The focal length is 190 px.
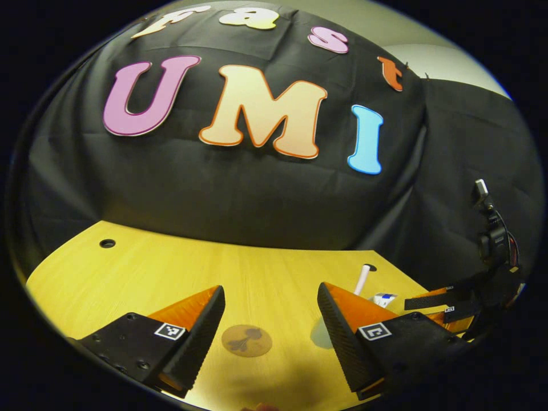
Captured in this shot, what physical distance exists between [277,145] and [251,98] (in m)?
0.174

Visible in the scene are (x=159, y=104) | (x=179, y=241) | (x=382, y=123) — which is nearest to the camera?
(x=159, y=104)

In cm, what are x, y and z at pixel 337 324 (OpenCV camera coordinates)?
(3.8, 7.9, 8.1)

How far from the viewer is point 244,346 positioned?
19.7 cm

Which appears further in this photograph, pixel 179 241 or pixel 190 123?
pixel 179 241

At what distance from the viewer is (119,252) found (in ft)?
1.061

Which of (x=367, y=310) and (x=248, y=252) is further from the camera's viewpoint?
(x=248, y=252)

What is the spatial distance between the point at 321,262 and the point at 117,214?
681 millimetres

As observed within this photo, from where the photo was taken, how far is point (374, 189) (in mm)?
606

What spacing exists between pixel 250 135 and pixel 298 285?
455mm

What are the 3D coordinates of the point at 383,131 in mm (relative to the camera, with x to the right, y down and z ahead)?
(415, -324, 554)

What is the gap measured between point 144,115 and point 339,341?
59.2cm

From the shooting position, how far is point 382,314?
3.05 inches

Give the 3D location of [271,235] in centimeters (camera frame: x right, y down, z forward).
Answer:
(-0.8, 10.7, 57.0)

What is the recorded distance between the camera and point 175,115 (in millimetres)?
380

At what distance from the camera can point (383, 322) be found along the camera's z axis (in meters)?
0.063

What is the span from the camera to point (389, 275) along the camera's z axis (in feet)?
1.640

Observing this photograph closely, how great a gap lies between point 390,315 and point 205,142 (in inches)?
20.06

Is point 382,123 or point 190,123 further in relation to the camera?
point 382,123

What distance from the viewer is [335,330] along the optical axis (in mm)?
81

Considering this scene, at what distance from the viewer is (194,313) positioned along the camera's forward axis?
0.085m

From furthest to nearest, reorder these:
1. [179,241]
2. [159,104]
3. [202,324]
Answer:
1. [179,241]
2. [159,104]
3. [202,324]

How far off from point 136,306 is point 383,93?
1048mm
